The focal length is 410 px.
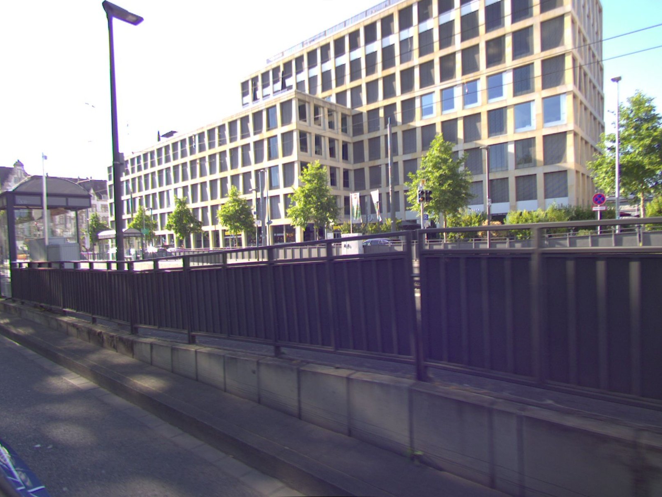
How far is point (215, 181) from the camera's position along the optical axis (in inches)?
2429

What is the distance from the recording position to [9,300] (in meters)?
10.6

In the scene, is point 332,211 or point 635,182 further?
point 332,211

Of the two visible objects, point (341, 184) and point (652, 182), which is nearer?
point (652, 182)

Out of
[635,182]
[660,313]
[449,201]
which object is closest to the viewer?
[660,313]

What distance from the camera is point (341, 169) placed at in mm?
56378

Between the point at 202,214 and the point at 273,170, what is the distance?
56.6 ft

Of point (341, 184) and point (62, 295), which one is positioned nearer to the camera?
point (62, 295)

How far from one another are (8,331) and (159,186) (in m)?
71.3

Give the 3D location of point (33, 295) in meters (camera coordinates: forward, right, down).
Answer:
(8.43, -6.09, 0.93)

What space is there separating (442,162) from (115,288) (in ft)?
90.1

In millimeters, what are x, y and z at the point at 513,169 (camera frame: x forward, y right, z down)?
(43839, 19403, -8169)

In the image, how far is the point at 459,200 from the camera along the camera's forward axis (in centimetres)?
2957

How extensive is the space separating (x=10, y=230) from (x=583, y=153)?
50.0 meters

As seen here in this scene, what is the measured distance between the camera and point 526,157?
43.3 meters

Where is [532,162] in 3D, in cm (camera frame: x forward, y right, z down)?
(4290, 2090, -873)

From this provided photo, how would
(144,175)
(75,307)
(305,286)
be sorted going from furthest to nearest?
(144,175) → (305,286) → (75,307)

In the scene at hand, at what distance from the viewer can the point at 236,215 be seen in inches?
1849

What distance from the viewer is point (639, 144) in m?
21.4

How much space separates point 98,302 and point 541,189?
44.2m

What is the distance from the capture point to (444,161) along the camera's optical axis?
30.0 meters

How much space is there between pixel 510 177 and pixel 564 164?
517 cm

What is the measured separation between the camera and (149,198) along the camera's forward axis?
247 ft
